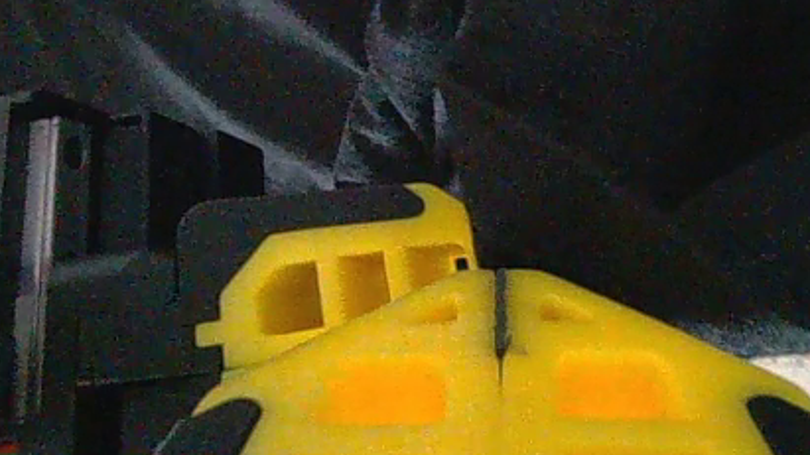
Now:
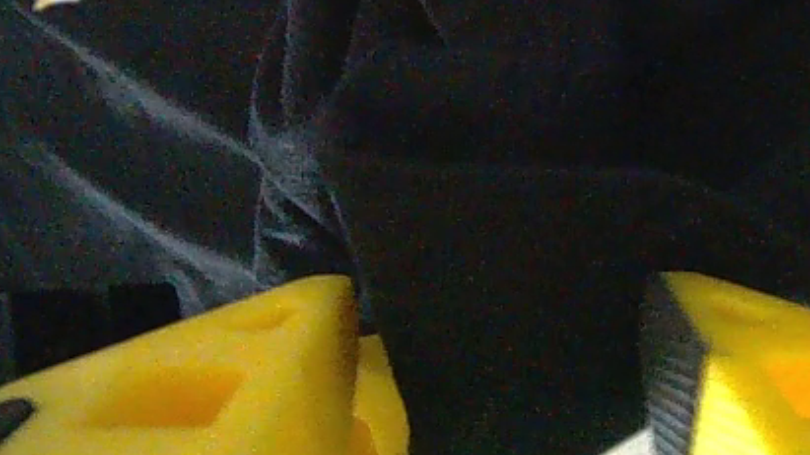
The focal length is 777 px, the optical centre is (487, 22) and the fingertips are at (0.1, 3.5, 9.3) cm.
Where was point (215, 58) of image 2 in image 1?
out of view
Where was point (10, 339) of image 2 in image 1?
[147, 151]
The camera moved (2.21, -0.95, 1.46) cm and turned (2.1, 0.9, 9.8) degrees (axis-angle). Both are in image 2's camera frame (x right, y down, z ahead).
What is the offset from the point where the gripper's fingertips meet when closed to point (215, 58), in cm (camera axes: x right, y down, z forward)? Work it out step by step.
Same point in image 1: out of view, so can't triangulate
Depth ≈ 20.3 cm
Right of the camera = (x − centre x) × depth ÷ focal length = (215 − 487) × 20.3 ÷ 777 = -7.1 cm
Down from the camera = (y − centre y) × depth ÷ focal length = (58 − 22) × 20.3 ÷ 777 = 0.9 cm
From the fingertips = (right, down, depth) − fingertips = (-7.1, 0.9, 20.3) − (0.1, 3.5, 9.3) = (-7.2, -2.6, 11.0) cm
Between the fingers? no
